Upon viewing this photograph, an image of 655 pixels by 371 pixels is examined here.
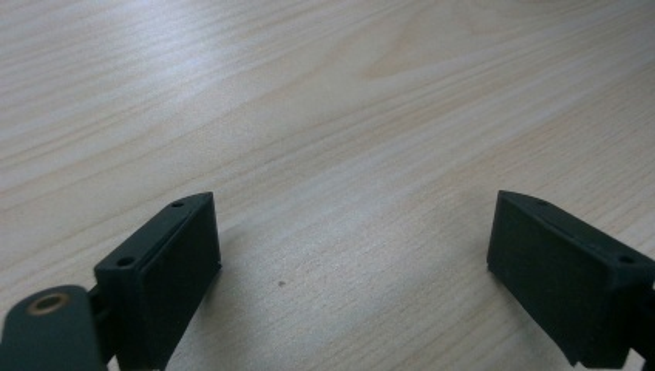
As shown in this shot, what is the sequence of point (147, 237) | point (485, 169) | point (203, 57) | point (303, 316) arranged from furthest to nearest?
point (203, 57) > point (485, 169) > point (303, 316) > point (147, 237)

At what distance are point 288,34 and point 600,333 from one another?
149 millimetres

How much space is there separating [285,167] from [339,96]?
0.039 meters

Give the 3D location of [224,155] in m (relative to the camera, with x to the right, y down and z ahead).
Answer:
(-0.037, -0.011, 0.120)

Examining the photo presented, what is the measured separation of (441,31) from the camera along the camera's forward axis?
15.5cm

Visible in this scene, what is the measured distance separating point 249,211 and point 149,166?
0.135ft

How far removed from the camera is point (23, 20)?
0.155 m

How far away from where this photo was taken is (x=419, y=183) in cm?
11.6

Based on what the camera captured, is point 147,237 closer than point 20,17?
Yes

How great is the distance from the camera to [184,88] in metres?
0.136

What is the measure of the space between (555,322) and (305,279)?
6.2 cm

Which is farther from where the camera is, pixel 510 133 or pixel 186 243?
pixel 510 133

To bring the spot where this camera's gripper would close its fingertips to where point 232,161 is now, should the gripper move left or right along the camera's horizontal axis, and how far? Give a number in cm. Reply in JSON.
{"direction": "left", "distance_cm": 4.3}

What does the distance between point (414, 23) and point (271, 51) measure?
6.9 cm

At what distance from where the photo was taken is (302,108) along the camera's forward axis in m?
0.131

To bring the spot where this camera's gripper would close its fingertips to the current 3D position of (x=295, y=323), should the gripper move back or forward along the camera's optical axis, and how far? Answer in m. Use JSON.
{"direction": "back", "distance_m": 0.020}

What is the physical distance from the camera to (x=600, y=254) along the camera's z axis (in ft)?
0.198

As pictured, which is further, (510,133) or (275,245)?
(510,133)

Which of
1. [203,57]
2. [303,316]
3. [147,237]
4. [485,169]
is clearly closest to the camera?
[147,237]

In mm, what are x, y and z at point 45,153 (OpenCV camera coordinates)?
(-102, -12, 120)

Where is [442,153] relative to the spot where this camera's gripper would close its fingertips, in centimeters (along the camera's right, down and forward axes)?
(3.2, -1.9, 0.9)

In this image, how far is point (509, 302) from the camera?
0.319 feet

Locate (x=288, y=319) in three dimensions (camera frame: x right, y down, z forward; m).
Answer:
(-0.011, 0.038, 0.094)

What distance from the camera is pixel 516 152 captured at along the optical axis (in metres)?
0.123

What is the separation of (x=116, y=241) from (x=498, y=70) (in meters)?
0.159

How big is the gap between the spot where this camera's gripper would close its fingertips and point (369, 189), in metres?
0.008

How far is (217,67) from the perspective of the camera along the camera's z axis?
142 millimetres
